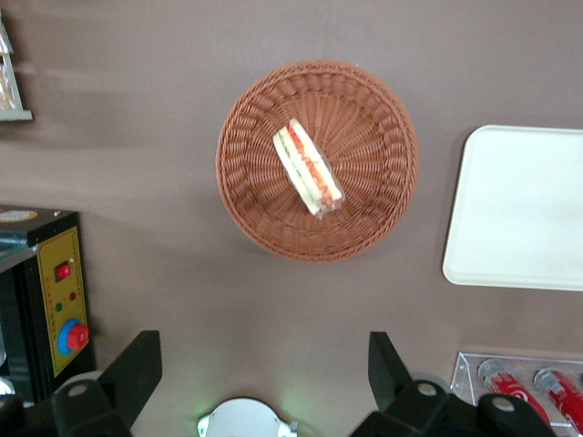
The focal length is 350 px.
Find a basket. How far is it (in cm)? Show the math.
Pixel: (351, 114)
Edge pixels: (216, 161), (417, 161)
Size in pixels = 417 - 216 = 201 px
Actual size ≈ 29.0 cm
Distance = focal length · actual size / size in pixels = 350 · 29.0 / 201 = 50.5 cm
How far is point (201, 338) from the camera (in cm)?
66.8
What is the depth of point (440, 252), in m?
0.603
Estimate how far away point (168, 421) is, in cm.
72.8
